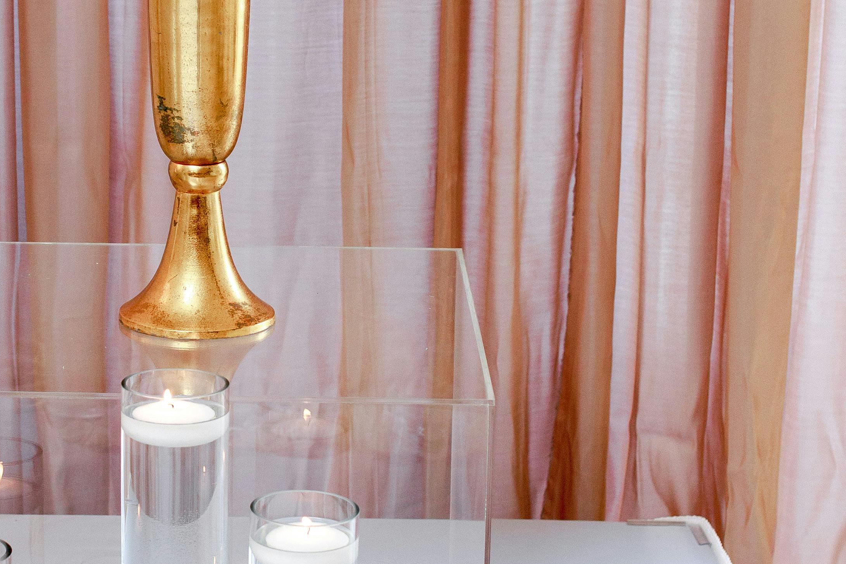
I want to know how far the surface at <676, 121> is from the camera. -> 279.3cm
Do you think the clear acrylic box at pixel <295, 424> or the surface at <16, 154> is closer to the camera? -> the clear acrylic box at pixel <295, 424>
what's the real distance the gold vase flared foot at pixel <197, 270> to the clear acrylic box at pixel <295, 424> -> 20.5cm
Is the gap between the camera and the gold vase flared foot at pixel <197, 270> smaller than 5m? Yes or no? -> yes
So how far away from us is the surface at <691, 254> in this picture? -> 280.1cm
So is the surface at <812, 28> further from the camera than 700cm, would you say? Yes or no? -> no
